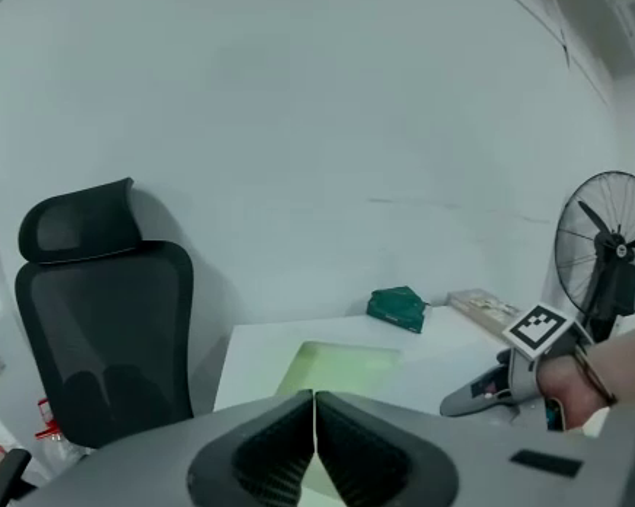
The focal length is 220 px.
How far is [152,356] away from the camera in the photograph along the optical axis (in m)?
0.389

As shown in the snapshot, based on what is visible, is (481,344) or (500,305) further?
(500,305)

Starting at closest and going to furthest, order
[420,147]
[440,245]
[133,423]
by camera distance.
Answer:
[133,423]
[420,147]
[440,245]

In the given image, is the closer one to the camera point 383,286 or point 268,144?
point 268,144

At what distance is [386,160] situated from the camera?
557 millimetres

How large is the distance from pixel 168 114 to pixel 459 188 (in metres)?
0.817

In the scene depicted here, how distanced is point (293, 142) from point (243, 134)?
4.57 inches

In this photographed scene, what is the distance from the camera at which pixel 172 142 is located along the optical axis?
1.431 feet

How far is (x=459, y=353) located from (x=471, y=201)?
1.571 feet

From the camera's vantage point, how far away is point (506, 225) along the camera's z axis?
692 mm

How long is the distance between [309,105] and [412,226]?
1.374ft

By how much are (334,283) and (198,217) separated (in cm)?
38.6

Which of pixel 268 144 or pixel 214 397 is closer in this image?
pixel 268 144

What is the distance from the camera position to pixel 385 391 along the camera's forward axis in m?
0.353

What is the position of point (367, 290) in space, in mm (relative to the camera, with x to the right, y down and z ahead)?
(145, 105, 616)

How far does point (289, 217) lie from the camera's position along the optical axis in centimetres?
54.1

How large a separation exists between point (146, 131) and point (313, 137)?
401 mm

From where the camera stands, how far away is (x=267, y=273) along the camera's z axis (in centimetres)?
55.8

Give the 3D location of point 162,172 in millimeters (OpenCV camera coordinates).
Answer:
(-362, -199, 447)

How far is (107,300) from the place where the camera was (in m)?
0.368

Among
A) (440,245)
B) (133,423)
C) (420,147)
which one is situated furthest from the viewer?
(440,245)

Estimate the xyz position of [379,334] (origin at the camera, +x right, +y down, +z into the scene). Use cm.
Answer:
(15.5, 19.9, 51.2)

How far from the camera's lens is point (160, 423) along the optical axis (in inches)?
14.06
